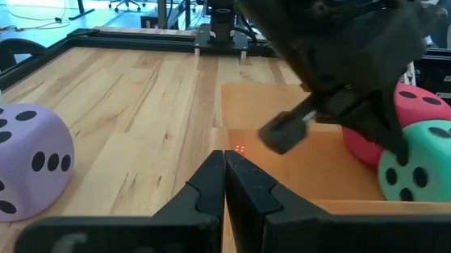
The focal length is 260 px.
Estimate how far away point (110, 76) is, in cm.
50.0
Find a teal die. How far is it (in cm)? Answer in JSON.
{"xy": [422, 181], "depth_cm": 22.0}
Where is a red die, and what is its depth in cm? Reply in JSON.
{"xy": [420, 106], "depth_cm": 26.3}
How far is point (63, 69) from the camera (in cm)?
51.9
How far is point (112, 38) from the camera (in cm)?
65.2
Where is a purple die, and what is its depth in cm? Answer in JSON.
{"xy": [8, 144], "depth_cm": 20.4}
